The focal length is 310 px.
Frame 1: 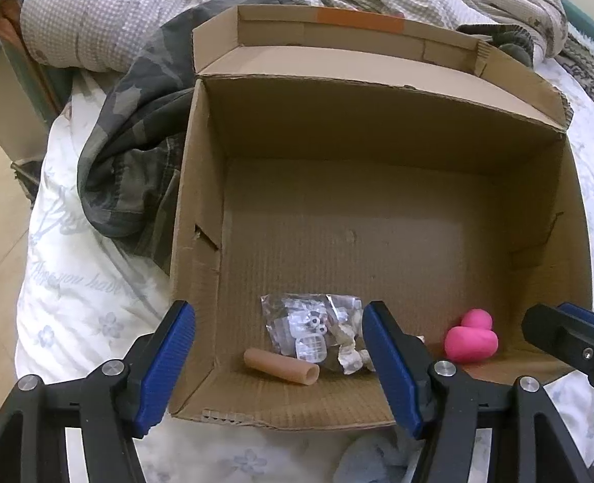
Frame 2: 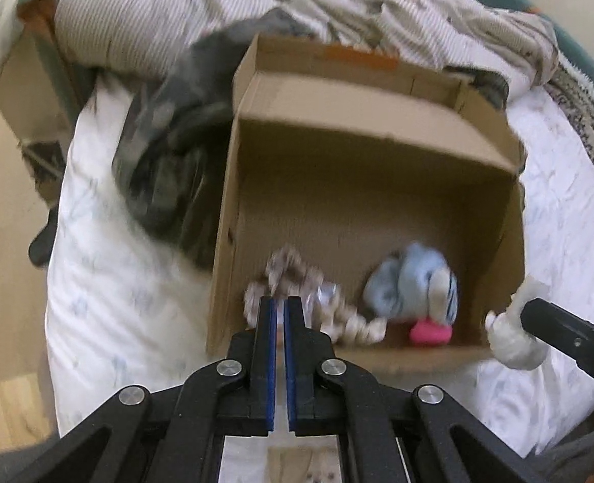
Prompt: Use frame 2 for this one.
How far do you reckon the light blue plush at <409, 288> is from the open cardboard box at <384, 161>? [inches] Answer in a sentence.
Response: The open cardboard box at <384, 161> lies at a distance from the light blue plush at <409, 288> of about 4.8 inches.

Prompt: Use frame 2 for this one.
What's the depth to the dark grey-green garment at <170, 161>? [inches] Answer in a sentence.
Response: The z-distance from the camera to the dark grey-green garment at <170, 161> is 11.8 inches.

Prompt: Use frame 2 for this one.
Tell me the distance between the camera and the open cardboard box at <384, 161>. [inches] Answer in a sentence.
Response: The open cardboard box at <384, 161> has a depth from the camera of 11.1 inches.

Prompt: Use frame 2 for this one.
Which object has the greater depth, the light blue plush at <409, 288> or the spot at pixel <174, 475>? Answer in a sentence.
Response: Out of the light blue plush at <409, 288> and the spot at pixel <174, 475>, the one further from the camera is the light blue plush at <409, 288>.

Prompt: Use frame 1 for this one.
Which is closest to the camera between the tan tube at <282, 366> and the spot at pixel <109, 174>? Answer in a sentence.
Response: Checking the tan tube at <282, 366> against the spot at pixel <109, 174>, the one with less depth is the tan tube at <282, 366>.

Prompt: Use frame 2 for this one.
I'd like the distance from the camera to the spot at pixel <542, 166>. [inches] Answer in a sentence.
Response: The camera sees the spot at pixel <542, 166> at a depth of 20.1 inches.

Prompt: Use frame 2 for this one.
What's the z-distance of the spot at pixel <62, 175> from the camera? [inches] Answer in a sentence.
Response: The spot at pixel <62, 175> appears at a camera distance of 27.8 inches.

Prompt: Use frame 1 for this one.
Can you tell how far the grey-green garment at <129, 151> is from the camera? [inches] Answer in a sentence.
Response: The scene depth at the grey-green garment at <129, 151> is 9.3 inches.

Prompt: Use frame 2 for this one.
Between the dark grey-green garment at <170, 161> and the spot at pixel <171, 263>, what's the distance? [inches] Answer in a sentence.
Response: The vector from the dark grey-green garment at <170, 161> to the spot at pixel <171, 263> has a length of 4.2 inches.

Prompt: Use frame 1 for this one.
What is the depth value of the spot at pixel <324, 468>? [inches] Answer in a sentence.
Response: The range from the camera to the spot at pixel <324, 468> is 7.3 inches.

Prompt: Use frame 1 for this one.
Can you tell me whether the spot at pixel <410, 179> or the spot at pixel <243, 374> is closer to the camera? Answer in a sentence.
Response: Between the spot at pixel <410, 179> and the spot at pixel <243, 374>, the one closer to the camera is the spot at pixel <243, 374>.

